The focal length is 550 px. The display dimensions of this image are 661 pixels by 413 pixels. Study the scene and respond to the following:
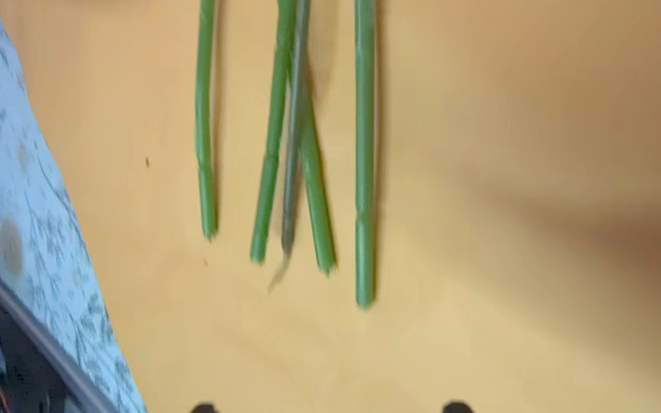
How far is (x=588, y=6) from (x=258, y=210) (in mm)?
122

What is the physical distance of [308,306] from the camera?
20.1 centimetres

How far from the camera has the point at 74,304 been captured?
328 millimetres

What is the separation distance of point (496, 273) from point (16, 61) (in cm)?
33.2

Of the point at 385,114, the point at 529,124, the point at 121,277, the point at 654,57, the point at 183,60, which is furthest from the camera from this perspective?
the point at 121,277

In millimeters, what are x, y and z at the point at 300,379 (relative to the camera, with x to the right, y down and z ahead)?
(-11, 58, 210)

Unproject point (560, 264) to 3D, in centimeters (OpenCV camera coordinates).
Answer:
(5.8, 1.3, 13.9)

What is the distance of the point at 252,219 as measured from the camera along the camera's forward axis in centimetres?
21.4

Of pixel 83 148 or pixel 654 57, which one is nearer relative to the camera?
pixel 654 57

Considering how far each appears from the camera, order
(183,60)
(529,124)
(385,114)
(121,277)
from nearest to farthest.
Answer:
1. (529,124)
2. (385,114)
3. (183,60)
4. (121,277)

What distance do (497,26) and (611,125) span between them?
0.036 m

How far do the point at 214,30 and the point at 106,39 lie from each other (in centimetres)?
8.7

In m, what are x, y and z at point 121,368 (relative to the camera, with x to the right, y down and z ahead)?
(-0.109, 0.077, 0.300)

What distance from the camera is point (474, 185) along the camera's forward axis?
151 mm

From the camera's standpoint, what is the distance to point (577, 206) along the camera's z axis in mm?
134

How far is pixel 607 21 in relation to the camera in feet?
0.398

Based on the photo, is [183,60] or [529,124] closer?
[529,124]

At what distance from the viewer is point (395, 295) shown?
0.175m

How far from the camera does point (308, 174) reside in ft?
0.618

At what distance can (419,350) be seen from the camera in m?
0.172

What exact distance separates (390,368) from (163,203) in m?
0.130

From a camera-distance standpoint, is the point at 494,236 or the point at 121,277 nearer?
the point at 494,236

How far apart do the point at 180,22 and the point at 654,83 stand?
0.594 feet
